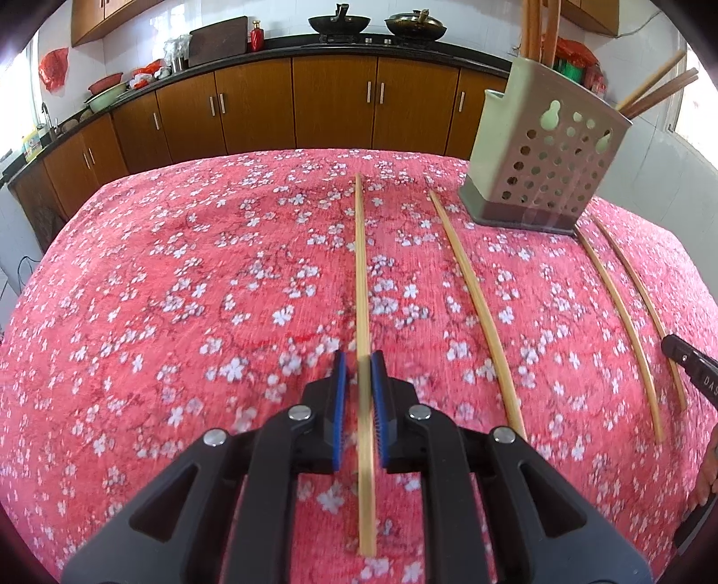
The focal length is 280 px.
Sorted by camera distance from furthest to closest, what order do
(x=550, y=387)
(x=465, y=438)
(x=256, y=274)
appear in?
(x=256, y=274), (x=550, y=387), (x=465, y=438)

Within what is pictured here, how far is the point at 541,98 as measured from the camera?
0.11 meters

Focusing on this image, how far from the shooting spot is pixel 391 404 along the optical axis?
0.263 ft

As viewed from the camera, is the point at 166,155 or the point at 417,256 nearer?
the point at 417,256

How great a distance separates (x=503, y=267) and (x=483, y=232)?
3.8 centimetres

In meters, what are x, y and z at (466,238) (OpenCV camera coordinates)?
(0.080, -0.040, 0.189)

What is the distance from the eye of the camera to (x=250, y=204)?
20.4 cm

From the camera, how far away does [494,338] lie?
13.4 centimetres

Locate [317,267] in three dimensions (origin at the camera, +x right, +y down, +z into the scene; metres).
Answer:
(-0.024, -0.016, 0.165)

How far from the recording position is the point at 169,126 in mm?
1001

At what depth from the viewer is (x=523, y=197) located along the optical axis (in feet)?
0.61

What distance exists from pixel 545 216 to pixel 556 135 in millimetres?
82

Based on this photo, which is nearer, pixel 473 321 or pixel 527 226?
pixel 473 321

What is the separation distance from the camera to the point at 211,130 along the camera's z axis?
1.07m

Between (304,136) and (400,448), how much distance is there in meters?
1.38

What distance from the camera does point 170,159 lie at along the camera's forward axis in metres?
1.15

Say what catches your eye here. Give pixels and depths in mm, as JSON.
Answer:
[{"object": "beige perforated utensil holder", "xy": [543, 152], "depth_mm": 149}, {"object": "worktop", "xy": [179, 292], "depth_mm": 147}]

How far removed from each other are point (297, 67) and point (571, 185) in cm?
122.2
